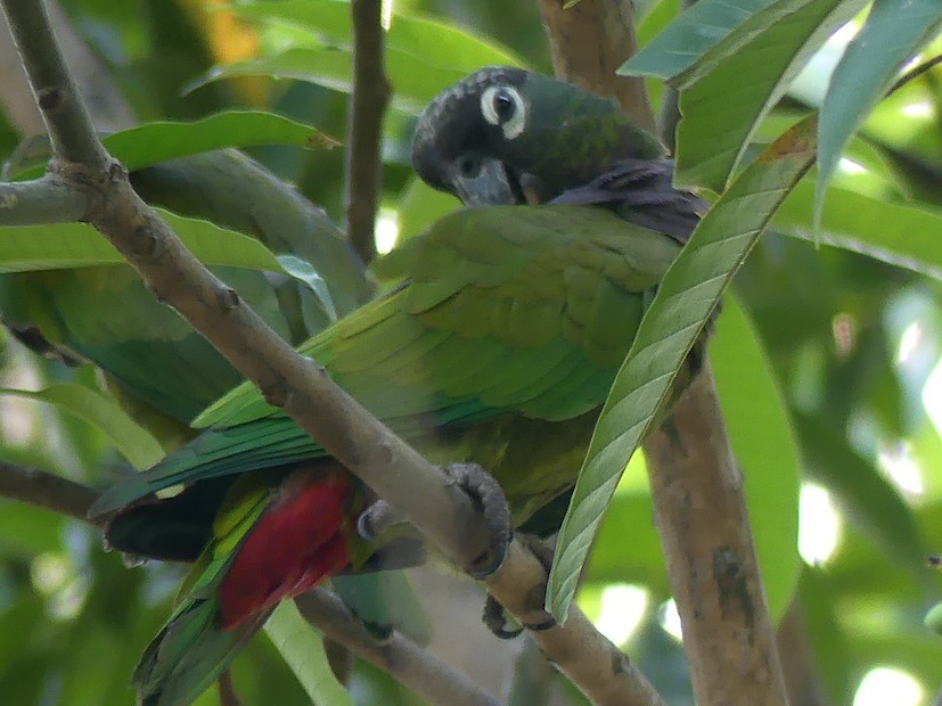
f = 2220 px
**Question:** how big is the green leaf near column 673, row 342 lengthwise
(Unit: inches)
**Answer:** 5.1 in

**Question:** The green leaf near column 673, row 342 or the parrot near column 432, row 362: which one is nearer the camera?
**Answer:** the green leaf

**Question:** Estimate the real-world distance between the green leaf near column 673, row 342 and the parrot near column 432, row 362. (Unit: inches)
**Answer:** 7.2 in

